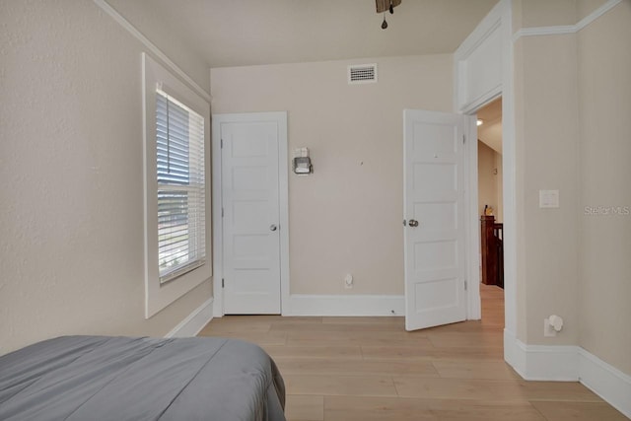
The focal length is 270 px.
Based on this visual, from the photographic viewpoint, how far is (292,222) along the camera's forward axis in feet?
9.80

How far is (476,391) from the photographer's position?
175cm

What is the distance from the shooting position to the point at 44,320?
122 centimetres

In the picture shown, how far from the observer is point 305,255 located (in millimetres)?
2984

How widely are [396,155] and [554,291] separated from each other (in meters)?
1.72

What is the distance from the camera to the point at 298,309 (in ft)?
9.74

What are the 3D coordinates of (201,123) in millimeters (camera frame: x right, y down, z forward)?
(-1149, -876, 2768)

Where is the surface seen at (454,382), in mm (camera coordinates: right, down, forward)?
(932, 1154, 1844)

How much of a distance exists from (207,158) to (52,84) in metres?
1.63

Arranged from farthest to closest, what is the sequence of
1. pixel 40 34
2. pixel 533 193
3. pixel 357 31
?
pixel 357 31
pixel 533 193
pixel 40 34

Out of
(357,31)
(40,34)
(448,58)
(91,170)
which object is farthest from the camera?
(448,58)

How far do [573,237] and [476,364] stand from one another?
3.69 ft

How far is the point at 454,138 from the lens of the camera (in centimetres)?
275

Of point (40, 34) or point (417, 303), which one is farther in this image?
point (417, 303)

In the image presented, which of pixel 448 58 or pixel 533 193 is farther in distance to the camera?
pixel 448 58

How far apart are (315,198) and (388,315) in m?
1.47

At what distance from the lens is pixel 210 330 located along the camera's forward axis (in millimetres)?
2670

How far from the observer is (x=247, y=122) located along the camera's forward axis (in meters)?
2.98

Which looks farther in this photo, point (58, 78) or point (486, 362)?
point (486, 362)

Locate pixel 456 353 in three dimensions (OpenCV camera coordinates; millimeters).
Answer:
(1134, 1146, 2197)

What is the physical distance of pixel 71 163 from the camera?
4.49ft

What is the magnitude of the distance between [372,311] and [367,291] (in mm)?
213

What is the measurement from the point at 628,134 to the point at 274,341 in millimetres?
2790
